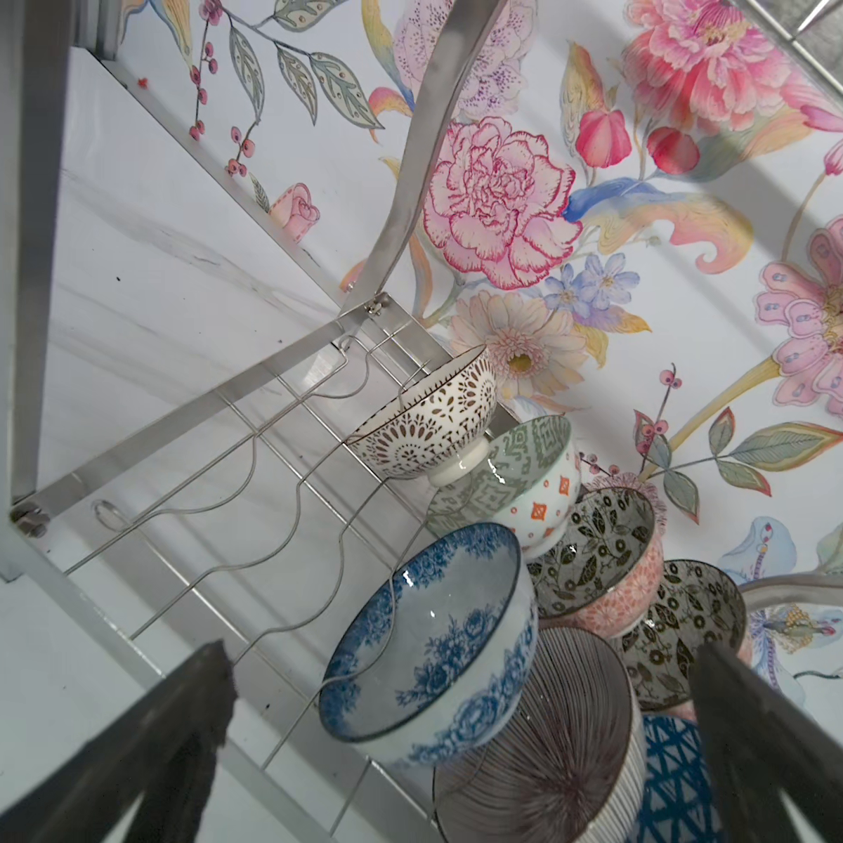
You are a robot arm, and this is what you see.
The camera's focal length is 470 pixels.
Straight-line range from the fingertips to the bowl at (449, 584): 19.4cm.
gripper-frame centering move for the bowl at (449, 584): 0.2cm left; 13.1cm down.
